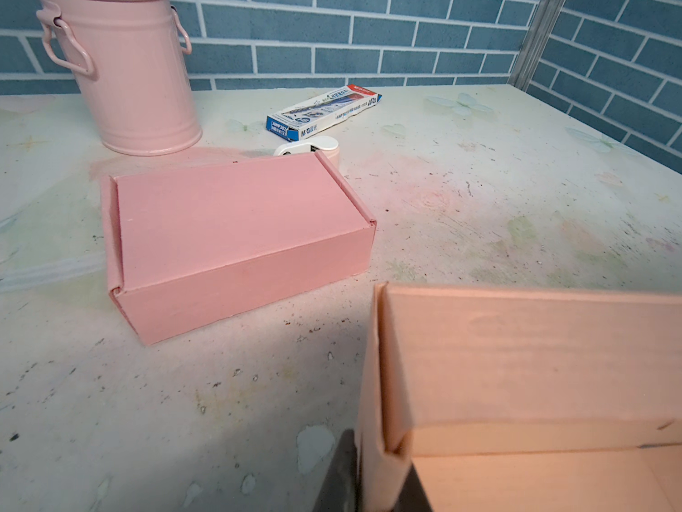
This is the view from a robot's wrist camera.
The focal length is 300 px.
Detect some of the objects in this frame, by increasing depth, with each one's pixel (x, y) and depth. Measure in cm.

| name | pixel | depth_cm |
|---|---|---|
| closed pink cardboard box | [187, 249] | 17.3 |
| white plastic object | [329, 145] | 31.4 |
| blue white product box | [303, 119] | 37.4 |

